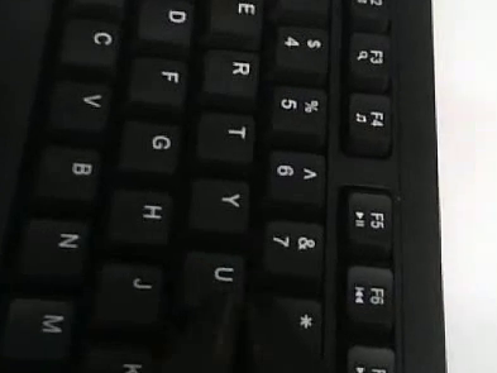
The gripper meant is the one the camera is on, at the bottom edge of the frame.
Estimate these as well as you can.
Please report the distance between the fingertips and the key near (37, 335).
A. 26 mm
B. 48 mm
B
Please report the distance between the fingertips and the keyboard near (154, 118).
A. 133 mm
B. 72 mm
B
